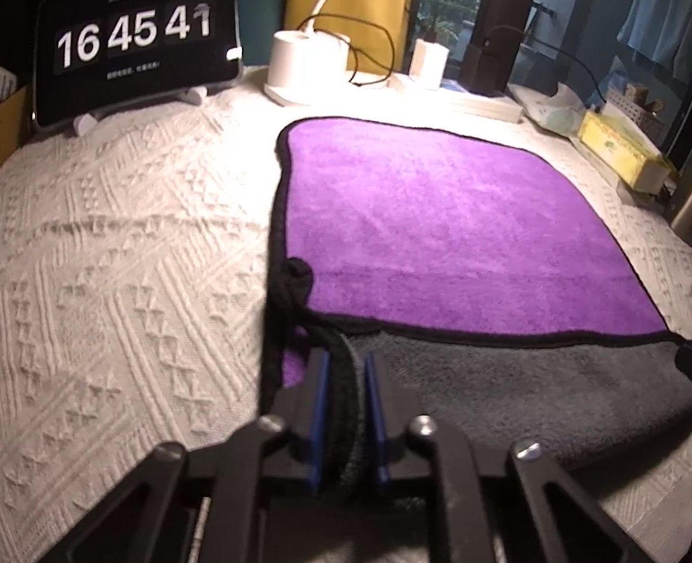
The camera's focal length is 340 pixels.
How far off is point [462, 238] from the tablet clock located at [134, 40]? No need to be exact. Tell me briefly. Just about 15 in.
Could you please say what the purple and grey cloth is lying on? It is lying on a white, textured cloth covering the table.
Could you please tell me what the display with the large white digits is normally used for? It is normally used for telling the time.
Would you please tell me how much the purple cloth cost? I'm sorry, but I can't tell the price of the purple cloth from the photo.
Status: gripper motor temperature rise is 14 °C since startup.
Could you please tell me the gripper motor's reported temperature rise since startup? The reported temperature rise is 14 °C.
